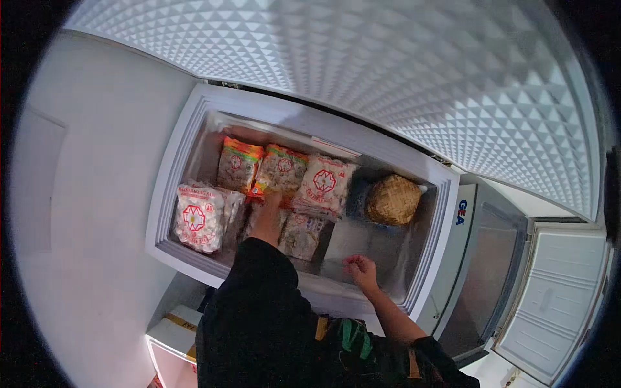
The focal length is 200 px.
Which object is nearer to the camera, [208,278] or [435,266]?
[208,278]

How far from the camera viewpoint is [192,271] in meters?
0.414

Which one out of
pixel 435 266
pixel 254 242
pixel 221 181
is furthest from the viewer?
pixel 221 181

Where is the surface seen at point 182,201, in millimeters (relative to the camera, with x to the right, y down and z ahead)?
(-358, 12, 455)

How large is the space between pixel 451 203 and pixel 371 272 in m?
0.346

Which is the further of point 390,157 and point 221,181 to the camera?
point 221,181

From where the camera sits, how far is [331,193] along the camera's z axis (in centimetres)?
64.4

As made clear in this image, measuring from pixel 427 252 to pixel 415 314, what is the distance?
0.207 m

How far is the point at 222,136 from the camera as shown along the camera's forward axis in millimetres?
666

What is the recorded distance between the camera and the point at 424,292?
50.6 centimetres

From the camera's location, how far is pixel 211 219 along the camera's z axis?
0.472m

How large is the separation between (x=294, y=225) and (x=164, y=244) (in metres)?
0.503

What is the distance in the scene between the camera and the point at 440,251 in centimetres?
51.5

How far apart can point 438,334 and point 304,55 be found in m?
0.903

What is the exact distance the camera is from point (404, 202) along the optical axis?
1.948 feet

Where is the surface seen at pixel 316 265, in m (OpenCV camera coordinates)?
(0.008, 0.303, 0.852)

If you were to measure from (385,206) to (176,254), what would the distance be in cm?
63.7

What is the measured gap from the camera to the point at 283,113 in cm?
48.5

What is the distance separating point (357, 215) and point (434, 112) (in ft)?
2.303

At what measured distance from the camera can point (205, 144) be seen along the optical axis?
0.564m

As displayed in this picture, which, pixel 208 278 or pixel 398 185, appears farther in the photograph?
pixel 398 185

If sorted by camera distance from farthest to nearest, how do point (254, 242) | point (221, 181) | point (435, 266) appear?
point (221, 181), point (435, 266), point (254, 242)

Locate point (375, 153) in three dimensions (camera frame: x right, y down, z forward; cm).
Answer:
(17.2, -12.6, 53.8)
